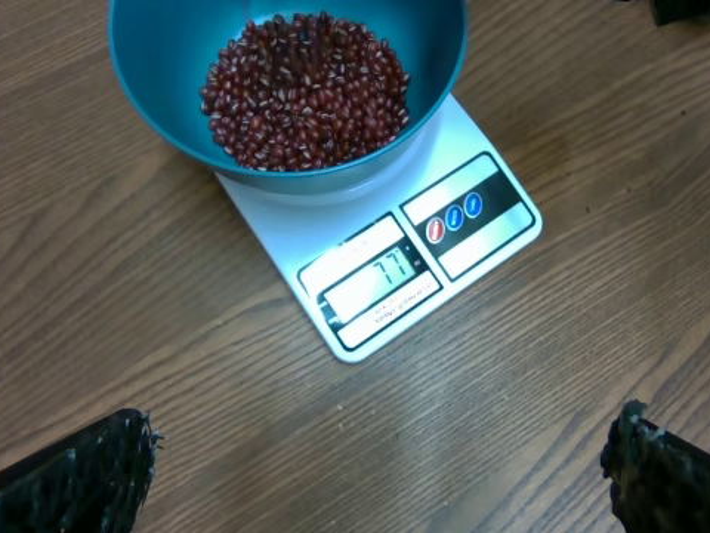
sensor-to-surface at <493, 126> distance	0.323 m.
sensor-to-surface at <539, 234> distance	0.303 m.
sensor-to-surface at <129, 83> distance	0.220 m.
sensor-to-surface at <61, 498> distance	0.074 m.
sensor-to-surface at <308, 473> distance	0.273 m.
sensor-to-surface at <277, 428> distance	0.279 m.
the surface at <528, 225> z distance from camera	0.289 m.
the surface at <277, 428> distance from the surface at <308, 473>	0.030 m.
